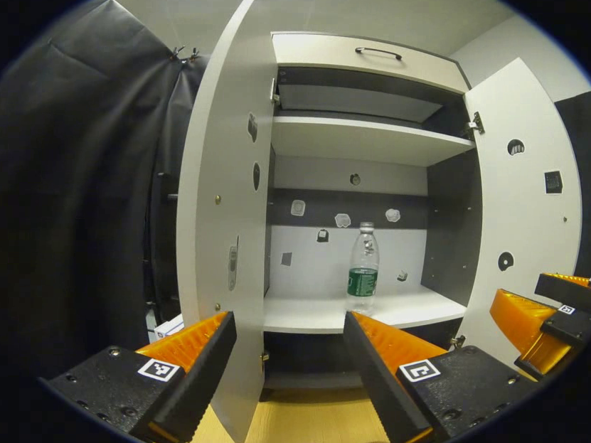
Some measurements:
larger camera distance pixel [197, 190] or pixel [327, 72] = pixel [327, 72]
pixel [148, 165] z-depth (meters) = 0.62
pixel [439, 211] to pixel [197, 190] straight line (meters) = 0.66
